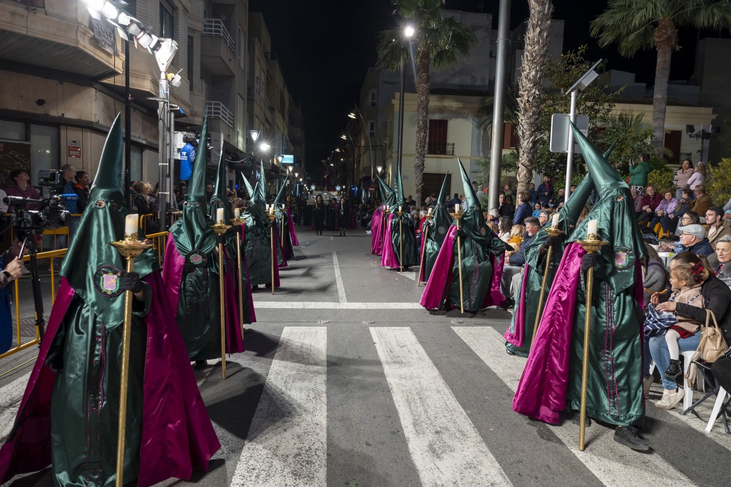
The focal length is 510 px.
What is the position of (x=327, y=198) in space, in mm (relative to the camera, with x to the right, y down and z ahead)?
(-2156, -2570, 29297)

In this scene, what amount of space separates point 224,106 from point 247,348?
22.2 m

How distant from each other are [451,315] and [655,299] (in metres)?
3.32

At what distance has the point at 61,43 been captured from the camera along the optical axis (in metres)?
11.8

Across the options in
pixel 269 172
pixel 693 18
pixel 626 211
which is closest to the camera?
pixel 626 211

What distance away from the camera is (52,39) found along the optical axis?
38.2 ft

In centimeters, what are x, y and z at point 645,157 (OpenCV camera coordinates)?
(824, -253, 1505)

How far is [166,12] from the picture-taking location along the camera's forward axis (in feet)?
63.8

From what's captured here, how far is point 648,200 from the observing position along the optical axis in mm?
14328

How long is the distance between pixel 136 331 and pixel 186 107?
18.9 m

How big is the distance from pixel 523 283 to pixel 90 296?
15.8 feet

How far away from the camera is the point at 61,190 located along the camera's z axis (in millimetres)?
10203

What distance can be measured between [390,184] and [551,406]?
116 feet

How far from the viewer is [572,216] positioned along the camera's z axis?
528 centimetres

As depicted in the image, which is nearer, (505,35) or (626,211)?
(626,211)

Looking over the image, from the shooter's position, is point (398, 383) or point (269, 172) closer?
point (398, 383)

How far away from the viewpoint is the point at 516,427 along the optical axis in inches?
168

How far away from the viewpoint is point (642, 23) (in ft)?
69.7

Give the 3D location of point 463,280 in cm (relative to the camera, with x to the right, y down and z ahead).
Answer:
(162, 61, 849)

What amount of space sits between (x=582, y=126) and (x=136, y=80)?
42.1 ft

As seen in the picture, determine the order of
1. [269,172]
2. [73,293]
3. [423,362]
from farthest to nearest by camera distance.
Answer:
[269,172] → [423,362] → [73,293]

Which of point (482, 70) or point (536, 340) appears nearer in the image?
point (536, 340)

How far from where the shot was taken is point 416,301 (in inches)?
376
